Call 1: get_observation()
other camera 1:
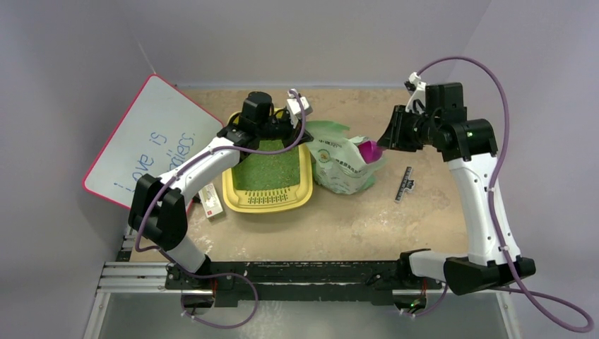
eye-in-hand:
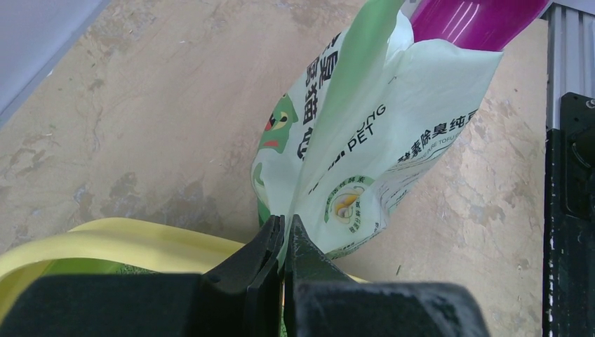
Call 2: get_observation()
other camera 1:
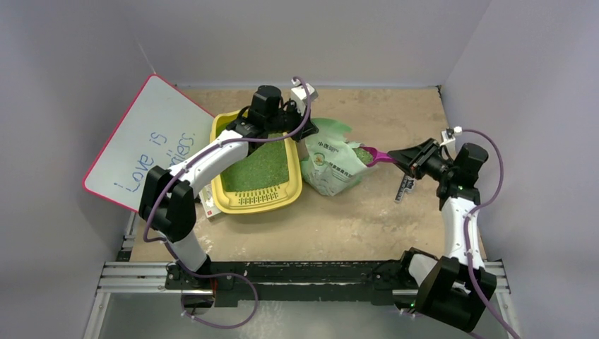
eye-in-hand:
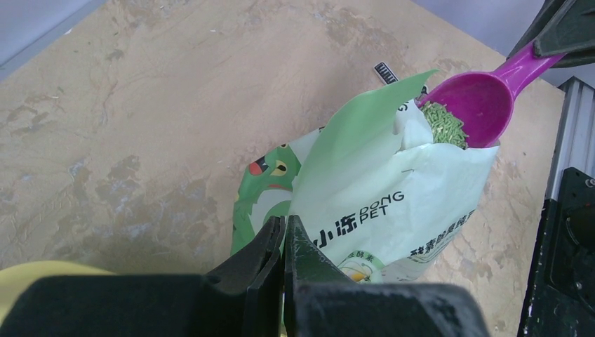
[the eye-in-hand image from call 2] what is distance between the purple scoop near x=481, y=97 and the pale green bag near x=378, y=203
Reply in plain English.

It comes to 12.2 cm.

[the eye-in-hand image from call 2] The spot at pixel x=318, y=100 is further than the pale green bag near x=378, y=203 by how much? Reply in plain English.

25.2 cm more distance.

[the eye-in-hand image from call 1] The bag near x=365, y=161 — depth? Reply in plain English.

Depth: 16.6 cm.

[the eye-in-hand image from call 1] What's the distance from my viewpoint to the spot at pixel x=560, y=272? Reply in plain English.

The spot at pixel x=560, y=272 sits about 36.0 cm away.

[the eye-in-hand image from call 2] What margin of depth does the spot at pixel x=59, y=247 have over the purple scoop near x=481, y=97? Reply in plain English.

8.5 cm.

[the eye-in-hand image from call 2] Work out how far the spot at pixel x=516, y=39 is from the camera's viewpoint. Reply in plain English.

Around 54.4 cm.

